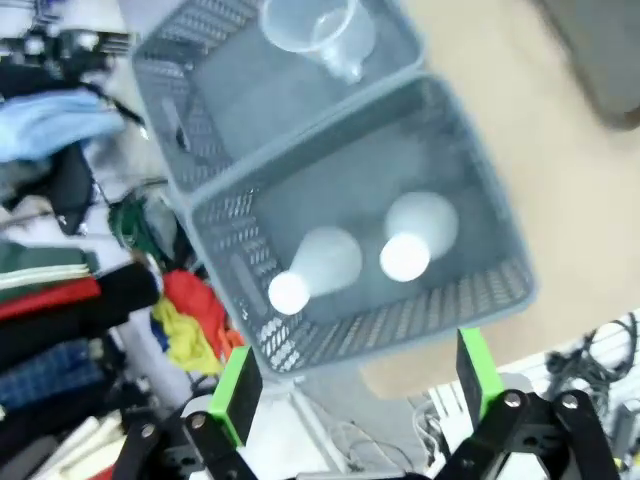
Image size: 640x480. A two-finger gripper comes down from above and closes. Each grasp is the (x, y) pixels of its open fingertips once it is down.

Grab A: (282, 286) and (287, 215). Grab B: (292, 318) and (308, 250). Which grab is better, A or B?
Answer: B

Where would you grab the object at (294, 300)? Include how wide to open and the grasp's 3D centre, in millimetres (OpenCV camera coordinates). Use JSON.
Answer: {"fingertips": [[286, 258], [315, 308]], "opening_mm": 59, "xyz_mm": [-22, 38, 367]}

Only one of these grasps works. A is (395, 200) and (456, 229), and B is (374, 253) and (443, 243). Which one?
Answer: B

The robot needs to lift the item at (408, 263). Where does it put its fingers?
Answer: [[379, 234], [439, 263]]

